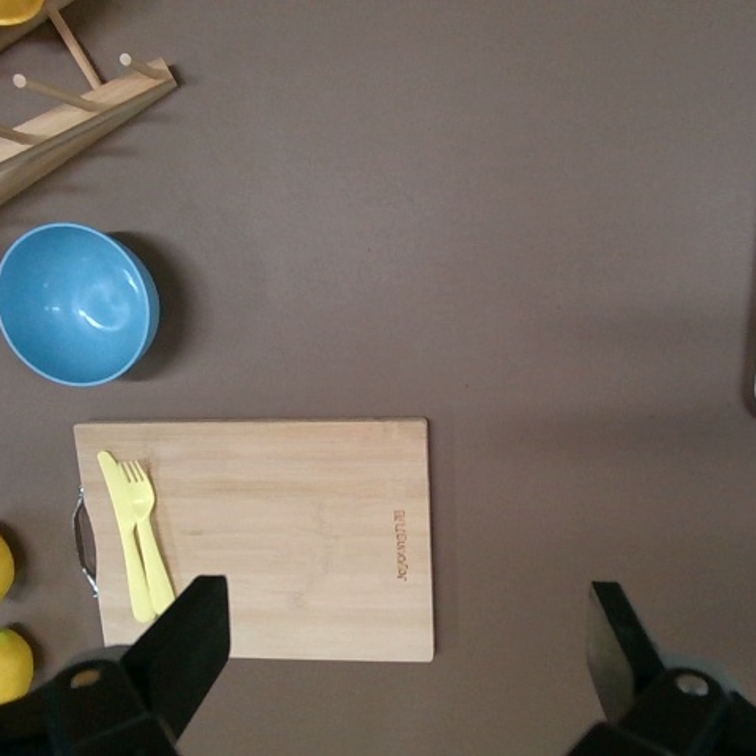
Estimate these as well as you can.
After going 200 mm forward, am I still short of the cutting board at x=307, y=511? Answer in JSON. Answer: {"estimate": true}
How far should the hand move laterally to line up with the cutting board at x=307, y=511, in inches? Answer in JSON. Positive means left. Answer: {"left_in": 4.7}
